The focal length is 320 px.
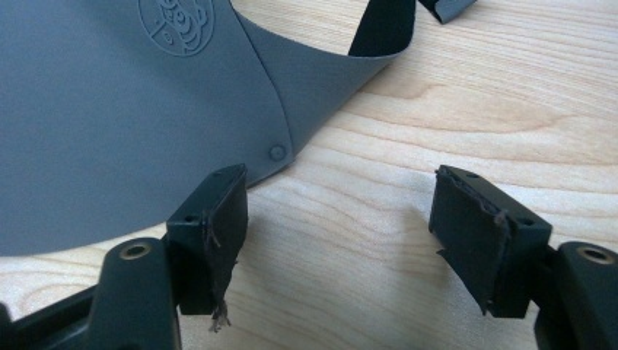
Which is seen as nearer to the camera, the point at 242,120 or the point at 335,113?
the point at 242,120

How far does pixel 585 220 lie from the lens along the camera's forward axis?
0.358 feet

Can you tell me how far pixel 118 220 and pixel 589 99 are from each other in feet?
0.634

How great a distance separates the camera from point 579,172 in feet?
0.388

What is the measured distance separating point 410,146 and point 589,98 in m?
0.086

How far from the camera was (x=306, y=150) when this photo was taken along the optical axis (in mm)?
123

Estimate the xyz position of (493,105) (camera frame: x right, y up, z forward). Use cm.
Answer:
(7.9, 2.9, 13.4)

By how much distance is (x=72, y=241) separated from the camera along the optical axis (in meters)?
0.104

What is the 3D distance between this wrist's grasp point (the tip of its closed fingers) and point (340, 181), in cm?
0.7

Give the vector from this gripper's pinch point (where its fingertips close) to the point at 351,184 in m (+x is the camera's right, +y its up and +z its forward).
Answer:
(0.007, 0.003, 0.004)

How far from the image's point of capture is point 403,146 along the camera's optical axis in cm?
12.4

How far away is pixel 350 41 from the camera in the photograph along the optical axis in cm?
15.5

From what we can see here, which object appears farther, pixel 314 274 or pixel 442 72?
pixel 442 72

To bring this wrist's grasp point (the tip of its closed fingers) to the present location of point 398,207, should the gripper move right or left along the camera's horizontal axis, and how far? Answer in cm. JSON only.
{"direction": "right", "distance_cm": 2.3}

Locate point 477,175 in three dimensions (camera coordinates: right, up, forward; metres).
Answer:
(0.045, 0.000, 0.084)

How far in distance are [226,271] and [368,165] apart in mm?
67

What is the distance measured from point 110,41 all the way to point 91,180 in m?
0.045

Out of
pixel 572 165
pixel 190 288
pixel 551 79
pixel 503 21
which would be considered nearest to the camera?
pixel 190 288

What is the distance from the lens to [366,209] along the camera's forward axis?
11.1 cm

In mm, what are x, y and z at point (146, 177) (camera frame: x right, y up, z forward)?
(-54, -1, 105)

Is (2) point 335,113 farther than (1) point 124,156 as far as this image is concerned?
Yes

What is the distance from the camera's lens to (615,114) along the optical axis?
0.132m

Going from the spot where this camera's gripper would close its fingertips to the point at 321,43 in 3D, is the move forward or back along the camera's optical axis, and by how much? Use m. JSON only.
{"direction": "forward", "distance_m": 0.042}

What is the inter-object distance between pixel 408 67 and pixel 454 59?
0.023 m

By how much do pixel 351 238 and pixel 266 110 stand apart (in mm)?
52

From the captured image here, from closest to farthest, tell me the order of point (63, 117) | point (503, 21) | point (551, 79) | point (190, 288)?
point (190, 288)
point (63, 117)
point (551, 79)
point (503, 21)

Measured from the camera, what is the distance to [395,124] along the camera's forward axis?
13.0 centimetres
